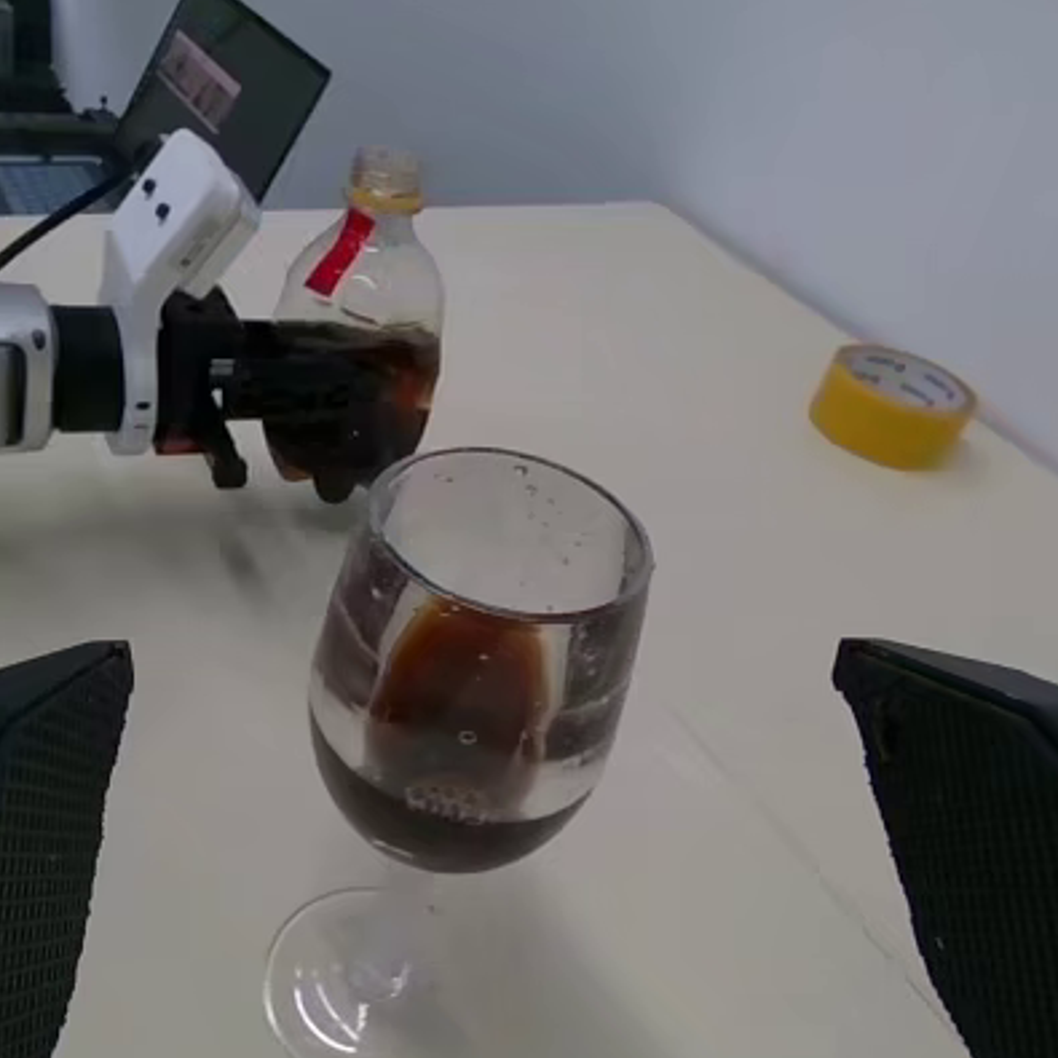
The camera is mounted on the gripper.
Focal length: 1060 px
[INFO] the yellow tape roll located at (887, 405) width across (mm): 81
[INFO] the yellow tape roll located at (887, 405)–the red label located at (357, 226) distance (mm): 361
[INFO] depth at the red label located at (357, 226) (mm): 407
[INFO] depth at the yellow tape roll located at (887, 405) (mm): 604
